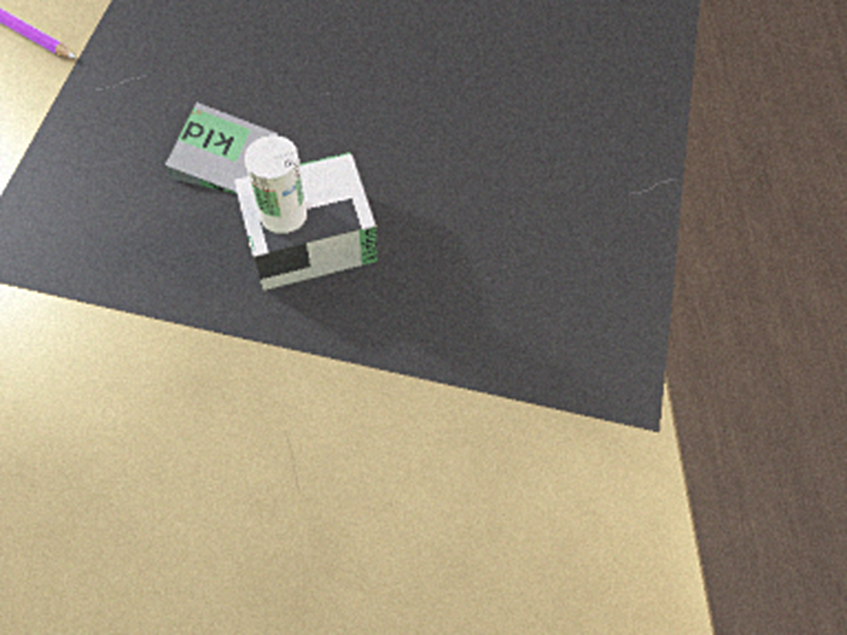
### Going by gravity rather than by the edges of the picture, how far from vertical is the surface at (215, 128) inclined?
Approximately 75°.

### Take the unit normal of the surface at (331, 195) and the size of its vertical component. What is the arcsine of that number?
Approximately 90°.

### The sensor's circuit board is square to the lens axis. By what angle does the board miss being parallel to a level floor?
Approximately 26°.

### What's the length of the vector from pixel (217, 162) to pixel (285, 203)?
Approximately 0.10 m.

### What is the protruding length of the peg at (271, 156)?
Approximately 0.05 m.

